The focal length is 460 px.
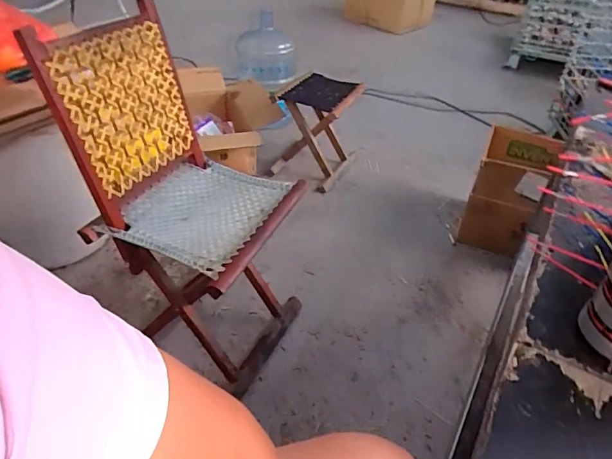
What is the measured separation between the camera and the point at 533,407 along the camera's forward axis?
17.91 inches

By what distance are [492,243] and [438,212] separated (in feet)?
0.82

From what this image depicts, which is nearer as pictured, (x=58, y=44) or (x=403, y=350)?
(x=58, y=44)

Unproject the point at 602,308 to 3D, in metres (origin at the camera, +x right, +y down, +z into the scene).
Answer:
(0.317, 0.085, 0.487)

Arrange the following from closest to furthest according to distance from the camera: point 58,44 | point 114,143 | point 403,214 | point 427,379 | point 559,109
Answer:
1. point 58,44
2. point 114,143
3. point 427,379
4. point 403,214
5. point 559,109

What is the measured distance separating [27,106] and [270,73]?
111.0 centimetres

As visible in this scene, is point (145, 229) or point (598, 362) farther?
point (145, 229)

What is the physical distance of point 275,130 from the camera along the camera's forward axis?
6.796ft

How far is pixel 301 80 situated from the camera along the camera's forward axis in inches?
72.20

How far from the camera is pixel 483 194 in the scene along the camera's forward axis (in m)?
1.40

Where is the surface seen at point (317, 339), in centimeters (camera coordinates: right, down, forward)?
(3.1, 28.9, 119.3)

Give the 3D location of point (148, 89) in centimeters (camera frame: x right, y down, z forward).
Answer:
(-31.9, -28.5, 92.5)

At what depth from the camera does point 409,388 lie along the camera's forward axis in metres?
1.10

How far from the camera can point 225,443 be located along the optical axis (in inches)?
11.18

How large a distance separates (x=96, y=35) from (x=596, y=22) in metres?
2.24

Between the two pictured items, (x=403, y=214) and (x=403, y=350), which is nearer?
(x=403, y=350)

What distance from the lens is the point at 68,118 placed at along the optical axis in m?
0.77

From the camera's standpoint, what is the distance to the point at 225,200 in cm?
100.1

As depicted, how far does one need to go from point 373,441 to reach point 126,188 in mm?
684

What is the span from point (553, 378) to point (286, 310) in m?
0.79

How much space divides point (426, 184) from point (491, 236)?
0.44 metres

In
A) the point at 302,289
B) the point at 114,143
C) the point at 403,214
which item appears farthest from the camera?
the point at 403,214

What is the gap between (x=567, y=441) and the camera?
0.43 meters
